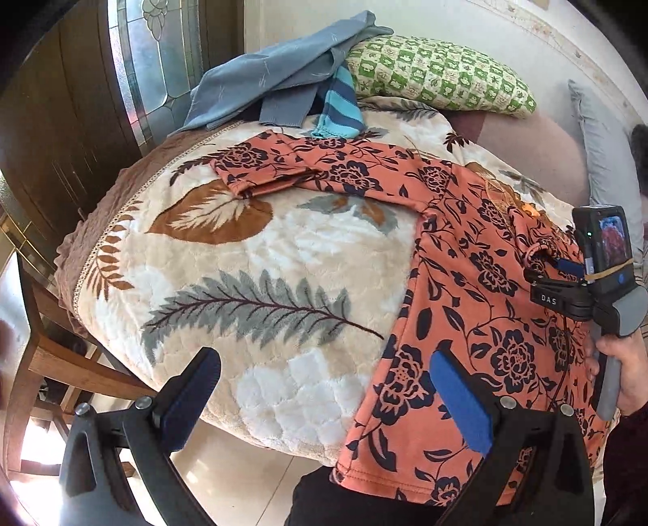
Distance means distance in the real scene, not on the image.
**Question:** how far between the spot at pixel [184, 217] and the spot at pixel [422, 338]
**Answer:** Estimated: 29.2 centimeters.

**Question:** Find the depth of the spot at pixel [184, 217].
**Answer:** Close to 26.1 centimeters.

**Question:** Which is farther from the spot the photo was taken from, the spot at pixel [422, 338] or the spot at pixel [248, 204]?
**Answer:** It's the spot at pixel [248, 204].

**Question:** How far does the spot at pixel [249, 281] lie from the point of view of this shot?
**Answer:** 23.0 centimeters, roughly.

